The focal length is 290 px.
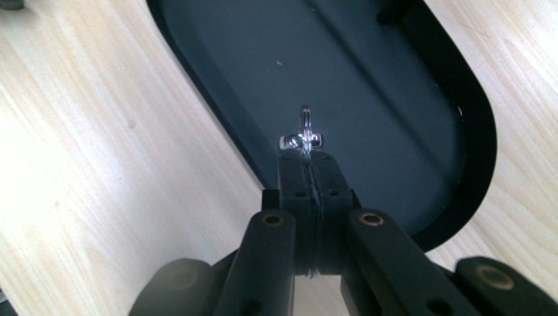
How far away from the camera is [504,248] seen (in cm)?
21.3

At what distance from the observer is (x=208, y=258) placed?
8.50 inches

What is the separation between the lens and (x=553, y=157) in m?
0.212

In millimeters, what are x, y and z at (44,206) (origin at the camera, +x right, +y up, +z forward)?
(-179, -37, 217)

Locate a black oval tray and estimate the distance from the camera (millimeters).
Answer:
(382,73), 216 millimeters

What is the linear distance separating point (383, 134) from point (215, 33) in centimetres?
15.0

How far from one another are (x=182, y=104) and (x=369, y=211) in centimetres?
18.0

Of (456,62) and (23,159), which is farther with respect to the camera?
(23,159)

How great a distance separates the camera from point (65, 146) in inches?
8.56

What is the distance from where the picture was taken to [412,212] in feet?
0.705

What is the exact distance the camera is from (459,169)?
215 mm

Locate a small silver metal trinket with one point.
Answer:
[303,137]

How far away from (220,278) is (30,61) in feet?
0.853

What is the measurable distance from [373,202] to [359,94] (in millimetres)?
82

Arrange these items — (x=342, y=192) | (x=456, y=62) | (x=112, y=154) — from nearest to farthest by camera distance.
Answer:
(x=342, y=192), (x=456, y=62), (x=112, y=154)

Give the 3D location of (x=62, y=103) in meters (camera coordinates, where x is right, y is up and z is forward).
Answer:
(-0.166, 0.042, 0.218)

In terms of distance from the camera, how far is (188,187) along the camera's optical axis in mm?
217

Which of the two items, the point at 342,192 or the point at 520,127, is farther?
the point at 520,127

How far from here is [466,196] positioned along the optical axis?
204 millimetres
